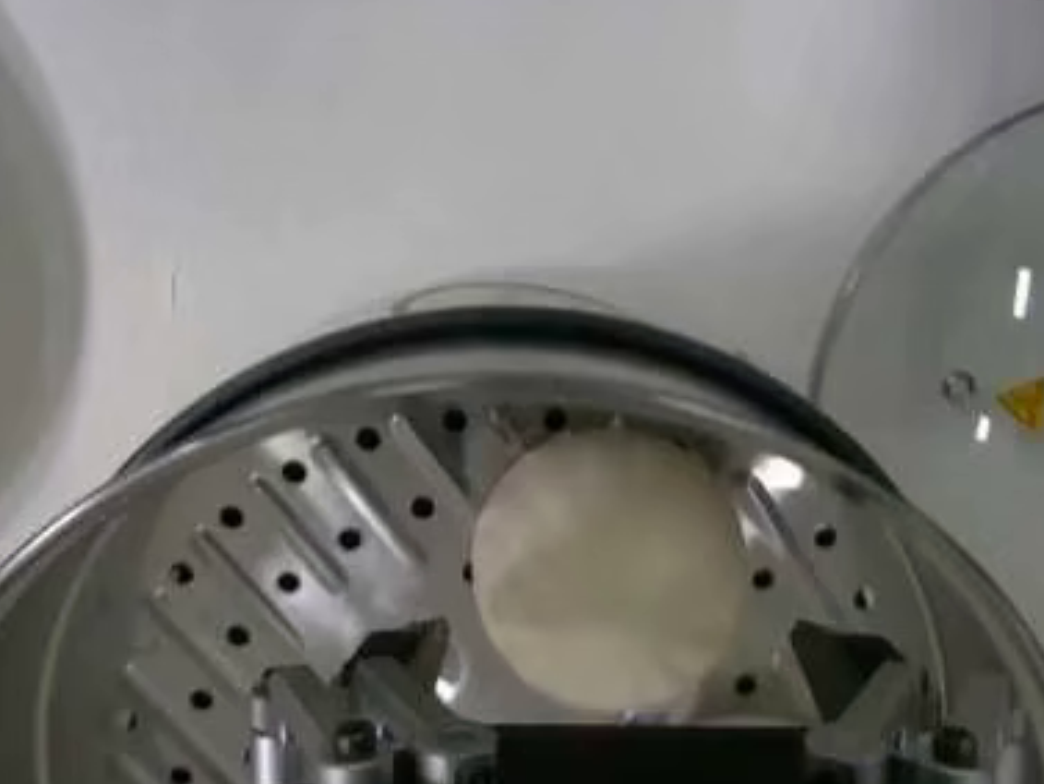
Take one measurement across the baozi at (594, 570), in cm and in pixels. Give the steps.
Actual span ≈ 7.3 cm
Edges: (472, 570), (749, 570)
Apparent span = 749 - 472 = 277 px
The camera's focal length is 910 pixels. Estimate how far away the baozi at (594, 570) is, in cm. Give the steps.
Depth = focal length · actual span / apparent span = 910 · 7.3 / 277 = 24.0 cm
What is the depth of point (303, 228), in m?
0.379
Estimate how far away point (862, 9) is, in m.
0.383
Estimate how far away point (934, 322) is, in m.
0.423
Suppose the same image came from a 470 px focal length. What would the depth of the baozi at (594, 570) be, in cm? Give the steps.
Depth = focal length · actual span / apparent span = 470 · 7.3 / 277 = 12.4 cm
